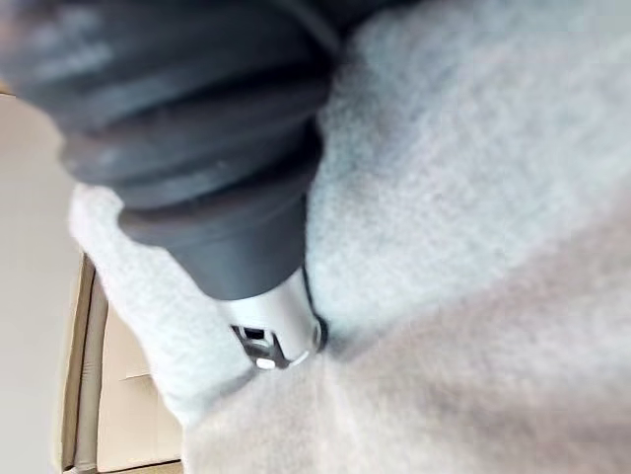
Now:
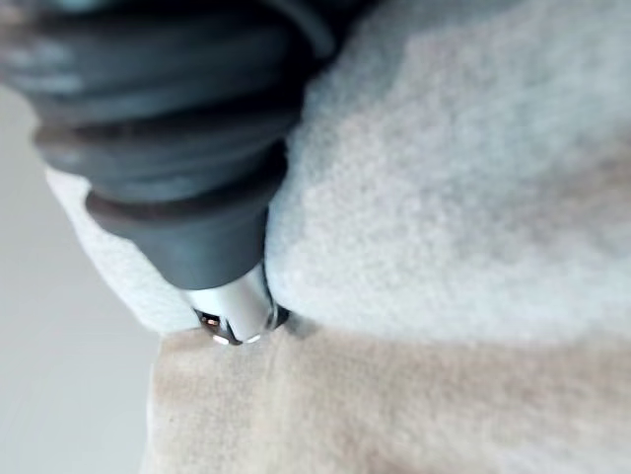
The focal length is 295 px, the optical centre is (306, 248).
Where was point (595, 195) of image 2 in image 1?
out of view
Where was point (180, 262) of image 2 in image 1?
moved
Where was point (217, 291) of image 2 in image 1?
moved
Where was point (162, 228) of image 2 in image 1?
moved
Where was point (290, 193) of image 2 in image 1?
moved
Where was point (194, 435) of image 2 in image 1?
out of view
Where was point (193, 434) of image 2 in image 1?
out of view
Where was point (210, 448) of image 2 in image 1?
out of view
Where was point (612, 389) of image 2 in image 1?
out of view
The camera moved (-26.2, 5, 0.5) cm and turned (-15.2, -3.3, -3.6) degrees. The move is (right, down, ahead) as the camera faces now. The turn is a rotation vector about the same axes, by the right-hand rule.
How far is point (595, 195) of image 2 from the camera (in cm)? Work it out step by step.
In image 1: out of view, so can't triangulate
Depth by eye ≈ 4.2 cm
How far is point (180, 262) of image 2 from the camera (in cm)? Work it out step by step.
In image 1: it moved, so can't triangulate
Depth by eye ≈ 6.5 cm
